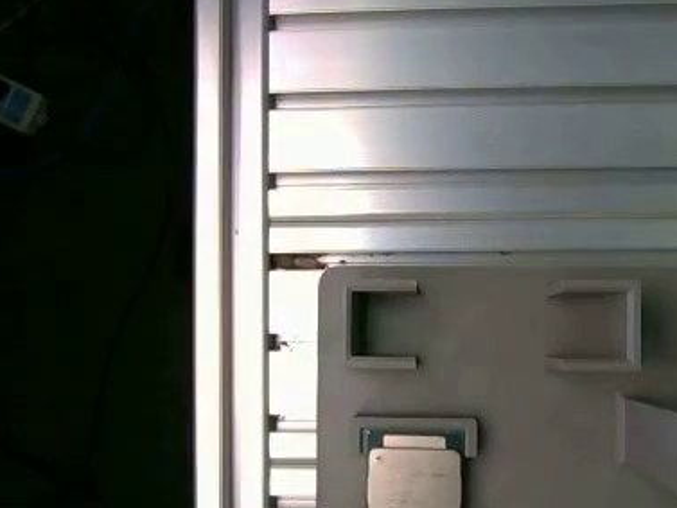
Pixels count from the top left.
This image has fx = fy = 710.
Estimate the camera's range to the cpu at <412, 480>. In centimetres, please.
31.6 cm
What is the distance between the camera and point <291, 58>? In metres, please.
0.366 m
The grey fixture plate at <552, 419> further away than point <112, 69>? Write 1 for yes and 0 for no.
0
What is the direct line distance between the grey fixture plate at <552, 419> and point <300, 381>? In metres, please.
0.122 m
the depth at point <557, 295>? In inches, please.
12.6 in
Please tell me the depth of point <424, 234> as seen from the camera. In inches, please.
13.7 in
